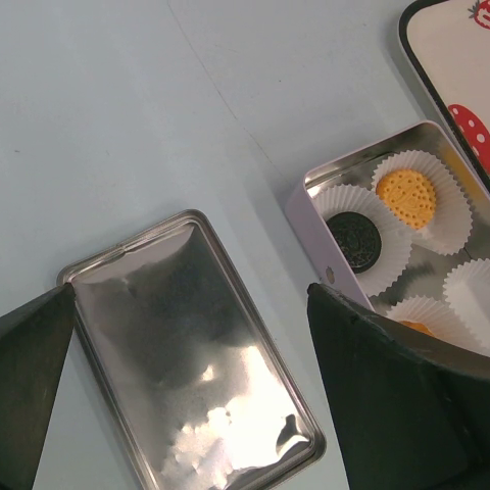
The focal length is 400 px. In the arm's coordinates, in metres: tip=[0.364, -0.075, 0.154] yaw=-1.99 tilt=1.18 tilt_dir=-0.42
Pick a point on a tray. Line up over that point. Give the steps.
Tray: at (209, 410)
Spot straight below the gripper: (189, 332)
Offset right in the picture: about 0.014 m
Offset up in the picture: about -0.054 m
Picture right, in the arm's axes = (cos(yaw), sin(yaw)) = (cos(-1.99), sin(-1.99)) = (-0.407, -0.913)
Picture up, in the arm's axes = (-sin(yaw), cos(yaw)) = (0.913, -0.407)
Move = offset right * picture right + offset up * picture up = 0.014 * (-0.407, -0.913) + (-0.054) * (0.913, -0.407) = (-0.055, 0.009) m
Target = tip + move = (0.364, -0.075) + (-0.055, 0.009) = (0.309, -0.066) m
Distance to move = sqrt((-0.055)^2 + 0.009^2) = 0.056 m
Lined up before the move (within 0.02 m)? 0.056 >= 0.02, so no
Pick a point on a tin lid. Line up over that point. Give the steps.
Tin lid: at (459, 43)
Spot straight below the gripper: (189, 332)
Offset right in the picture: about 0.245 m
Offset up in the picture: about 0.255 m
Picture right, in the arm's axes = (cos(yaw), sin(yaw)) = (cos(-1.99), sin(-1.99)) = (-0.407, -0.913)
Picture up, in the arm's axes = (-sin(yaw), cos(yaw)) = (0.913, -0.407)
Move = offset right * picture right + offset up * picture up = 0.245 * (-0.407, -0.913) + 0.255 * (0.913, -0.407) = (0.133, -0.327) m
Target = tip + move = (0.364, -0.075) + (0.133, -0.327) = (0.497, -0.402) m
Distance to move = sqrt(0.133^2 + (-0.327)^2) = 0.353 m
Lined up before the move (within 0.02 m)? 0.353 >= 0.02, so no
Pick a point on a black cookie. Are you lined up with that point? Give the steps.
Black cookie: at (357, 237)
Spot straight below the gripper: (189, 332)
Offset right in the picture: about 0.126 m
Offset up in the picture: about 0.067 m
Picture right, in the arm's axes = (cos(yaw), sin(yaw)) = (cos(-1.99), sin(-1.99)) = (-0.407, -0.913)
Picture up, in the arm's axes = (-sin(yaw), cos(yaw)) = (0.913, -0.407)
Move = offset right * picture right + offset up * picture up = 0.126 * (-0.407, -0.913) + 0.067 * (0.913, -0.407) = (0.010, -0.142) m
Target = tip + move = (0.364, -0.075) + (0.010, -0.142) = (0.374, -0.217) m
Distance to move = sqrt(0.010^2 + (-0.142)^2) = 0.142 m
Lined up (within 0.02 m)? 0.142 >= 0.02, so no
